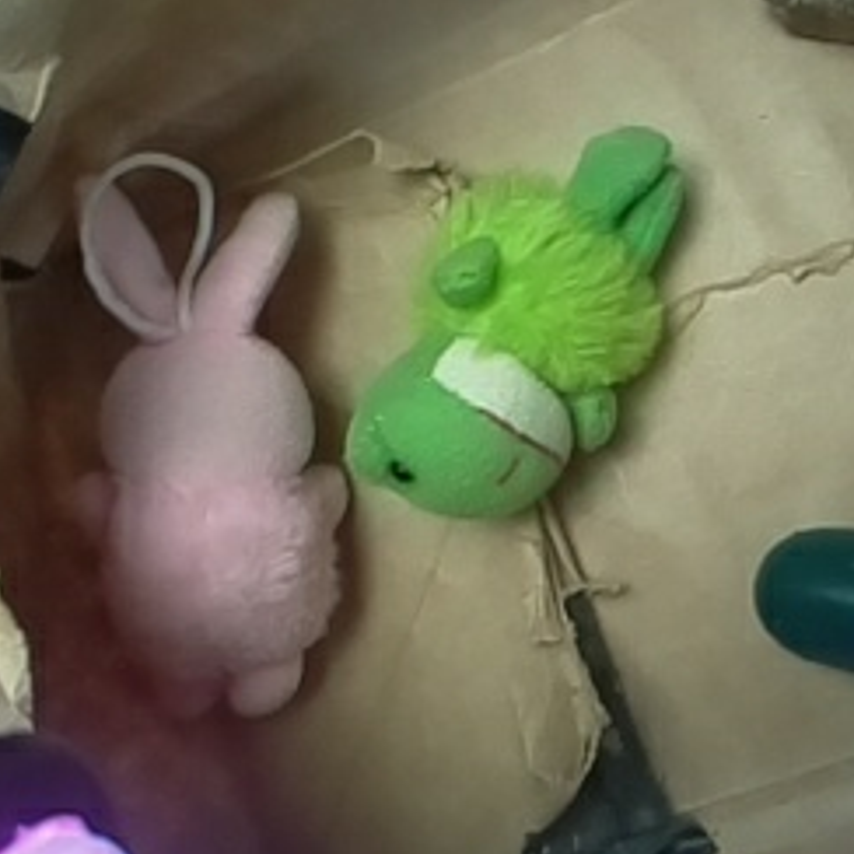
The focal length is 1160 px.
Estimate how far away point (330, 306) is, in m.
0.226
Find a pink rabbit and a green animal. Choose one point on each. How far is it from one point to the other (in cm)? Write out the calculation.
Pink rabbit: at (208, 512), depth ~ 20.0 cm
Green animal: at (544, 309), depth ~ 19.2 cm
Difference in the image plane ~ 6.8 cm
Depth difference = 20.0 - 19.2 = 0.8 cm
Total distance = sqrt(difference in the image plane**2 + depth difference**2) = sqrt(6.8**2 + 0.8**2) = 6.8 cm
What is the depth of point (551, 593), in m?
0.219
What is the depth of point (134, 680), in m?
0.205
